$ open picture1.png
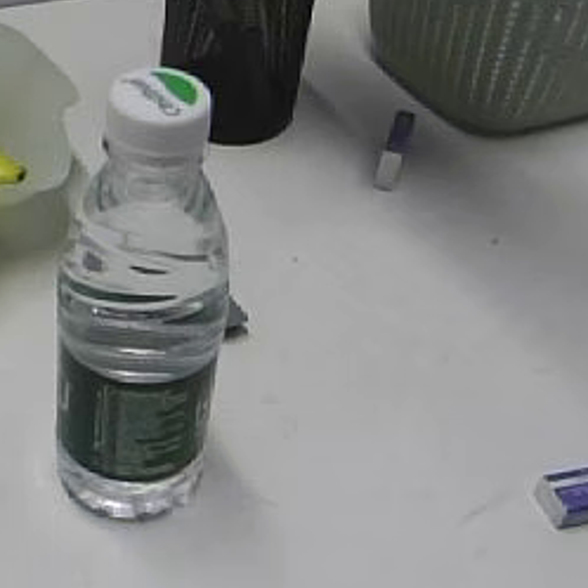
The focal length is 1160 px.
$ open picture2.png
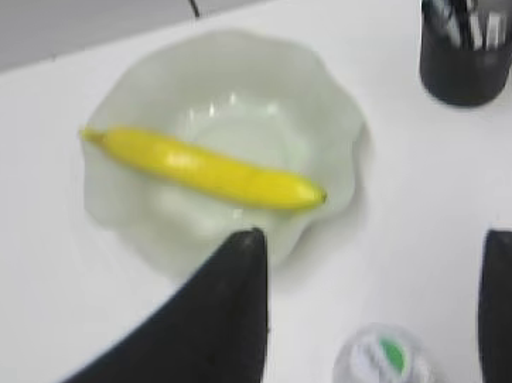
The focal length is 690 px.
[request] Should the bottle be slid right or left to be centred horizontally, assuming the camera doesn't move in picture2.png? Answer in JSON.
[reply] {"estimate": "left"}
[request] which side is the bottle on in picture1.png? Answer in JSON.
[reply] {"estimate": "left"}
